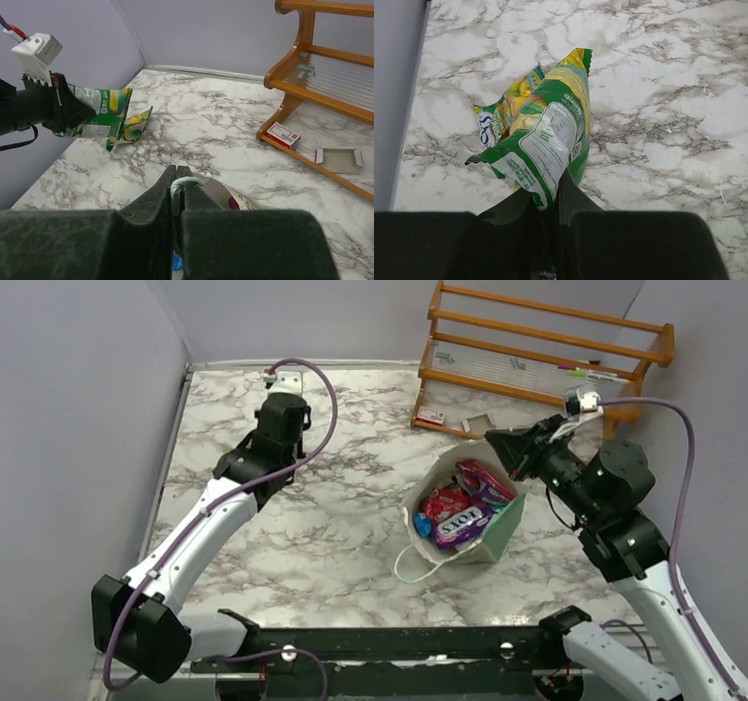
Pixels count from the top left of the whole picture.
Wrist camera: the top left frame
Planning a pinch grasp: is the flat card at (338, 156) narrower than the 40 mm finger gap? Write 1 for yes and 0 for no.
0
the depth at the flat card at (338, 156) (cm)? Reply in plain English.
From the lens, the flat card at (338, 156) is about 47.2 cm away.
